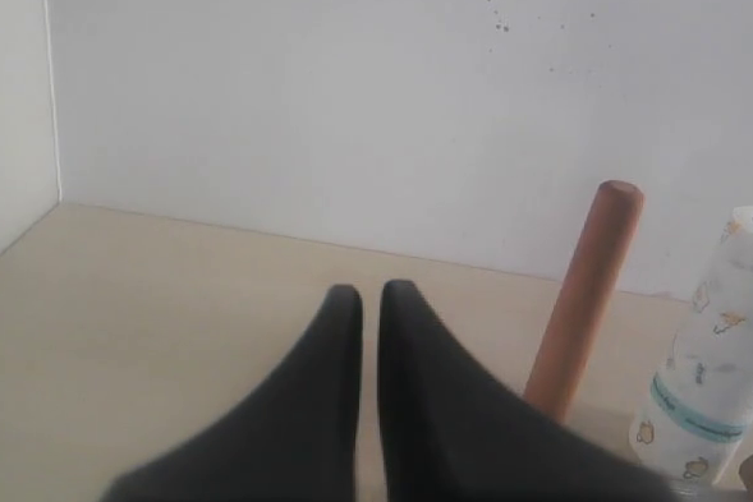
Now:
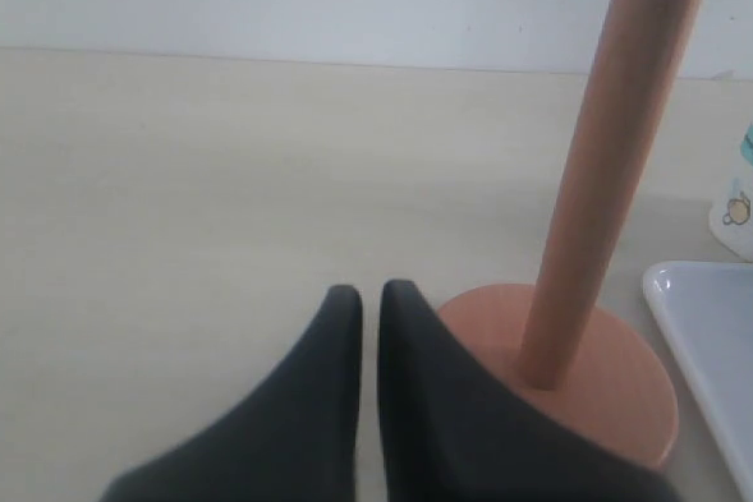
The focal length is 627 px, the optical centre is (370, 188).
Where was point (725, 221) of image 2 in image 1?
[637, 438]
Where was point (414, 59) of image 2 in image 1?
[420, 251]
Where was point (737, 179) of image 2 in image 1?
[646, 409]
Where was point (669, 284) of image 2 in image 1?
hidden
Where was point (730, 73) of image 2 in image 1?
[667, 293]
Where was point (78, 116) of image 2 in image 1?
[158, 283]
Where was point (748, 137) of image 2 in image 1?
[655, 380]
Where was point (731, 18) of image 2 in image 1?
[667, 254]
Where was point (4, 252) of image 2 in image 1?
[111, 407]
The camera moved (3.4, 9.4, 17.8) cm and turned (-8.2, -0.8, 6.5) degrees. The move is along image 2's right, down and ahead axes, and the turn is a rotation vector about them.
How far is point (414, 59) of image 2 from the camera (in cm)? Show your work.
Match in image 1: (420, 251)
Lens distortion: small
Corrected for the turn = (420, 251) rotated by (8.2, 0.8, -6.5) degrees = (430, 155)
Shift in y = 155 - 59 = 96 px
Pixels from centre = 155 - 188 = -33 px
Depth = (focal length * move down - pixels from centre * move ahead) / shift = (627 * 9.4 - (-33) * 17.8) / 96 = (5893.8 - (-587.4)) / 96 = 6481.2 / 96 = 67.5 cm
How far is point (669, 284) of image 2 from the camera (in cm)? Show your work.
Match in image 1: hidden, so can't triangulate
Estimated depth: about 39.8 cm
